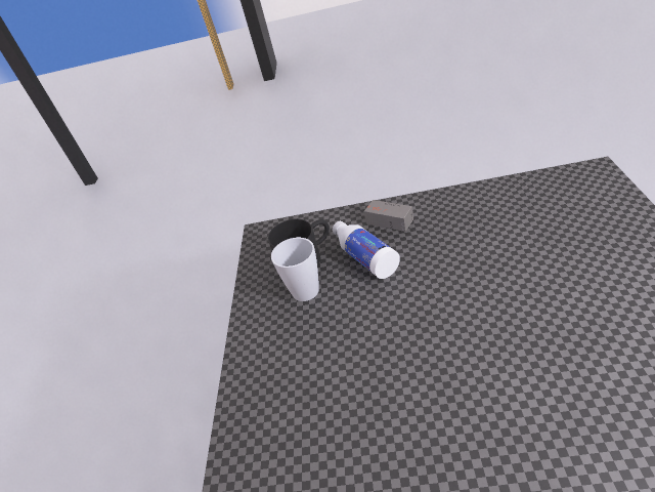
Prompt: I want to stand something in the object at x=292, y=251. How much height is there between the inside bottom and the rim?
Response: approximately 9.3 cm

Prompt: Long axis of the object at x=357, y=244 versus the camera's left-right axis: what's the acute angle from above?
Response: approximately 56°

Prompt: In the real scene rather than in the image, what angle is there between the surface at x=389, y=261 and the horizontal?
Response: approximately 90°

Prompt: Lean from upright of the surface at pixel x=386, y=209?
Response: approximately 88°

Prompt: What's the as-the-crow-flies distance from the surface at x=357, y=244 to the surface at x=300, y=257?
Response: approximately 11.0 cm

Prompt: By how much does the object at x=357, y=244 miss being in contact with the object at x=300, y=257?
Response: approximately 7.6 cm

